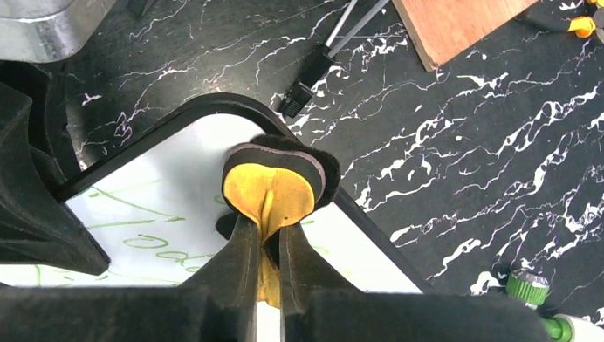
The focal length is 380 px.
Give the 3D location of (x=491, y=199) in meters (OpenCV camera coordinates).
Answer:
(0.212, 0.032, 0.439)

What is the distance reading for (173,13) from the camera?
31.5 centimetres

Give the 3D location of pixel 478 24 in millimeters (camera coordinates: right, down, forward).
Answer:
(178, -148, 393)

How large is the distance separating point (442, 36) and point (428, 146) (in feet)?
0.360

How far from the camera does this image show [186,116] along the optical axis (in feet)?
0.401

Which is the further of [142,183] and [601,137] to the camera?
[601,137]

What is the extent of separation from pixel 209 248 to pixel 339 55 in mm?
249

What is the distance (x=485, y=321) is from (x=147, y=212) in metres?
0.153

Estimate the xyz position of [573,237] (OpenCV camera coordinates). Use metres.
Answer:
(0.330, 0.082, 0.482)

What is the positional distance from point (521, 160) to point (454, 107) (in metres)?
0.109

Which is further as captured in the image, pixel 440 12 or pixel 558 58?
pixel 558 58

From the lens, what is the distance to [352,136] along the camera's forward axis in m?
0.379

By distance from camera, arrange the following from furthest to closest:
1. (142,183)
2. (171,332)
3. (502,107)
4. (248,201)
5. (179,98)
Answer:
(502,107) → (179,98) → (142,183) → (248,201) → (171,332)

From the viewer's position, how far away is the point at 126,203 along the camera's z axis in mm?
157

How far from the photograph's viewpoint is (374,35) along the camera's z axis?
14.70 inches

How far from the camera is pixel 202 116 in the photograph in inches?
4.81

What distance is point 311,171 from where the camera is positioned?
0.405 feet

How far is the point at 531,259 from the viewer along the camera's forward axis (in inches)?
18.36

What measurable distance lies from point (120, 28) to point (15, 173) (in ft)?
0.750

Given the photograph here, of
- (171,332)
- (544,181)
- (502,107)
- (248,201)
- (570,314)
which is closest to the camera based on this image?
(171,332)

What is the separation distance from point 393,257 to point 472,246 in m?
0.293

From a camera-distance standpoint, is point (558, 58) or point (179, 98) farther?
point (558, 58)

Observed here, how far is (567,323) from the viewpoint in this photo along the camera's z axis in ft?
1.483
